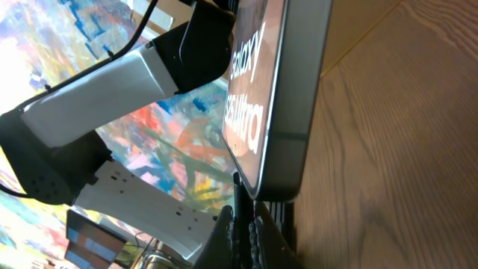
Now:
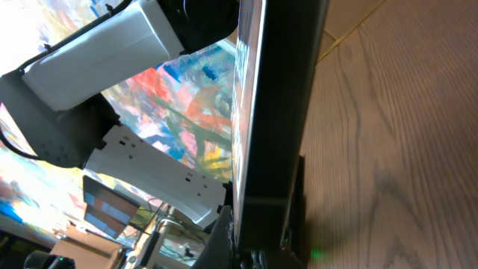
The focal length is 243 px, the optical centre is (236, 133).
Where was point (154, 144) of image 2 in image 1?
[143, 176]
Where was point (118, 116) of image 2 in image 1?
[110, 151]
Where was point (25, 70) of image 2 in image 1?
[25, 109]
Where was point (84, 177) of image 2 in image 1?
[68, 211]
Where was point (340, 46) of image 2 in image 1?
[323, 80]
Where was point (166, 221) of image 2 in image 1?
[154, 257]
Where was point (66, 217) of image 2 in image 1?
[45, 255]
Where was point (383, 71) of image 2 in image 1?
[362, 104]
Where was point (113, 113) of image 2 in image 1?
[106, 149]
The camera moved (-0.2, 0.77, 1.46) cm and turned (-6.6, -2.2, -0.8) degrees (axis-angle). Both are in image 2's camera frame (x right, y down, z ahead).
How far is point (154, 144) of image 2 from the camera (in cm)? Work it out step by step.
Match in image 1: (143, 176)
Lens distortion: small
Without the rotation = (143, 176) rotated by (6.6, 2.2, 0.8) degrees = (154, 146)
Shift in y = 146 - 144 = 2 px, too small to triangulate
Depth by eye ≈ 137.3 cm
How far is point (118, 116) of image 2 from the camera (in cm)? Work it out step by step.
Match in image 1: (110, 151)
Lens distortion: small
Without the rotation = (110, 151) rotated by (6.6, 2.2, 0.8) degrees = (122, 121)
Shift in y = 121 - 116 = 5 px, too small to triangulate
Depth by eye ≈ 34.5 cm
